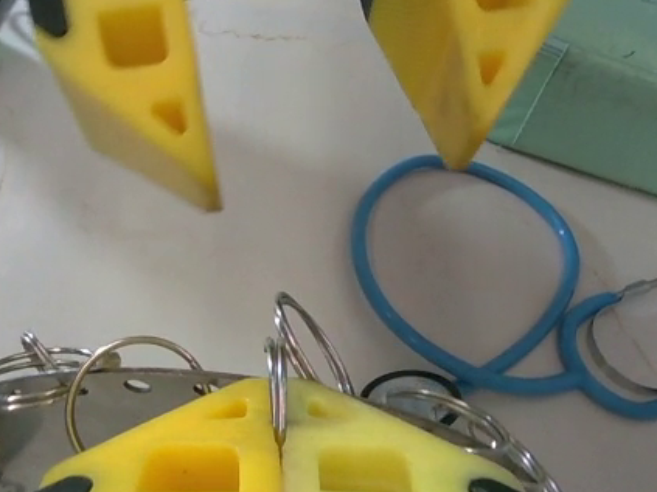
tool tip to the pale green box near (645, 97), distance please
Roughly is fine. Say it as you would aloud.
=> three hundred sixty-eight millimetres
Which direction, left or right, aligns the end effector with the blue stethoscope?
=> right
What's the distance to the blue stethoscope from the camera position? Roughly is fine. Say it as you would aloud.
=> two hundred ninety-two millimetres
